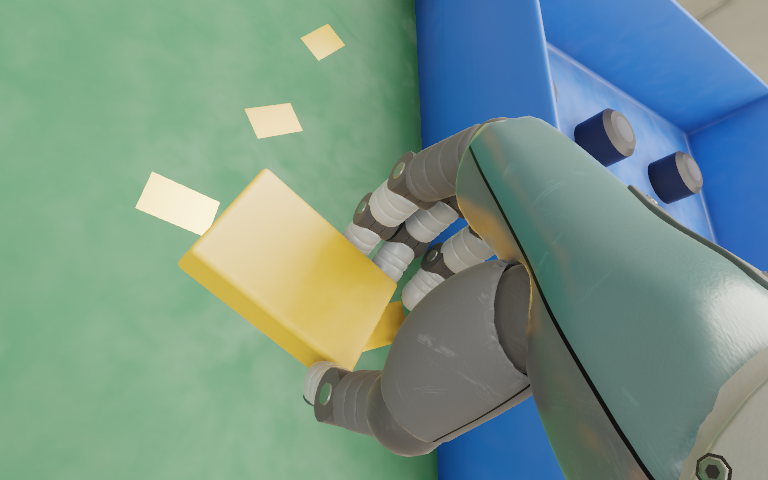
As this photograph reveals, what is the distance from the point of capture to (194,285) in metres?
0.323

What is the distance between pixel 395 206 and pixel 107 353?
0.199 meters

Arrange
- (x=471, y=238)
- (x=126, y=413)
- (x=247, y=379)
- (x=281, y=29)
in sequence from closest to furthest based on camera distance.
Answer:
(x=471, y=238), (x=126, y=413), (x=247, y=379), (x=281, y=29)

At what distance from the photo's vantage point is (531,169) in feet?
0.364

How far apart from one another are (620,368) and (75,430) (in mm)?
282

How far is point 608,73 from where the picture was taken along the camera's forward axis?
2.493 ft

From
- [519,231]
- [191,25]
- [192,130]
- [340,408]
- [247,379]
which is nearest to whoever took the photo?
[519,231]

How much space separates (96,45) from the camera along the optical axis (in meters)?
0.335

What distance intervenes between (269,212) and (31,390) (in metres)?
0.177

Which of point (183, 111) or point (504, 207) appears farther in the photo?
point (183, 111)

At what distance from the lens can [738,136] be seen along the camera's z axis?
83.7 centimetres

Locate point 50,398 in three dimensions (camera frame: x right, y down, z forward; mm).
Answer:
(-170, 81, 261)

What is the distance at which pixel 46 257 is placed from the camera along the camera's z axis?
280mm

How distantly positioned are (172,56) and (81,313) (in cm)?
19.1

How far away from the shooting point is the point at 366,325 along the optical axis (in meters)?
0.192

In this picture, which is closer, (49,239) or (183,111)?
(49,239)

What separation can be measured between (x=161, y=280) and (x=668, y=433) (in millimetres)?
300

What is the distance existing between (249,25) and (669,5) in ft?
1.753

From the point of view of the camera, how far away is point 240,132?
0.378 meters

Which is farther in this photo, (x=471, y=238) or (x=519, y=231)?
(x=471, y=238)

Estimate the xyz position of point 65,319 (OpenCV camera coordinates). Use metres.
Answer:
(-0.172, 0.043, 0.276)

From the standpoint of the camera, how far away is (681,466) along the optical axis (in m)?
0.064

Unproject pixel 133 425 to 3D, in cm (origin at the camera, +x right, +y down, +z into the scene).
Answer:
(-13.6, 10.1, 27.9)
